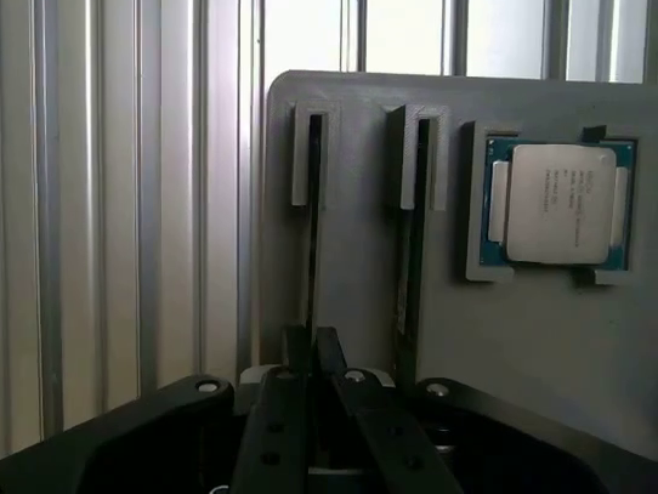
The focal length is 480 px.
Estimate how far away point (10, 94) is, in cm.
18.6
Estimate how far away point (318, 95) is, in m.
0.18
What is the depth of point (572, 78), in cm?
18.5
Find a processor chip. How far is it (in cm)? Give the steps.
Location: (562, 183)
Edge pixels: (556, 264), (564, 144)
Size in the image = √((564 − 556)² + (264 − 144)²) = 120 px
Physical size ≈ 4.2 cm
Distance from the camera = focal length × physical size / size in the image = 480 × 4.2 / 120 = 16.8 cm
